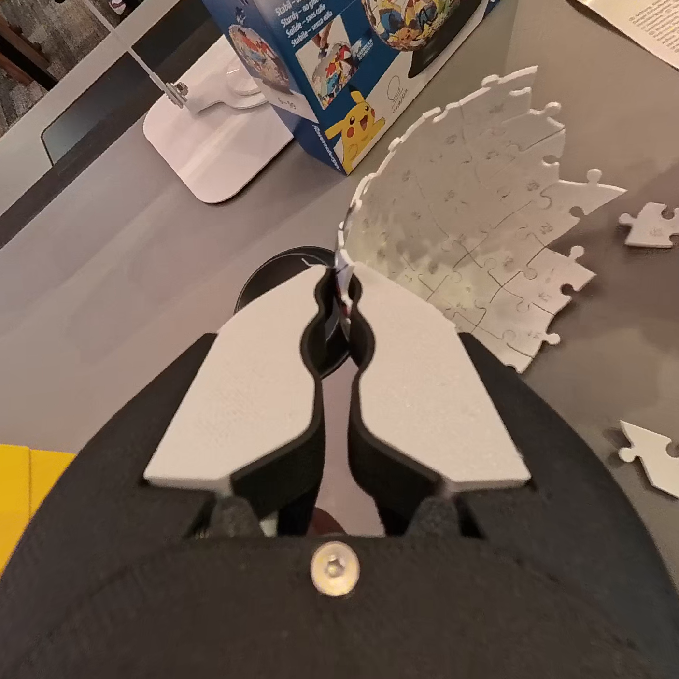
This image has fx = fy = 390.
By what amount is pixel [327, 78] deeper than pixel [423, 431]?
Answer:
12.0 cm
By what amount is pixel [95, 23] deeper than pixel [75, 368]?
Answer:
157.9 cm
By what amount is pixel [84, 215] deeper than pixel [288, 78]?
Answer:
16.4 cm
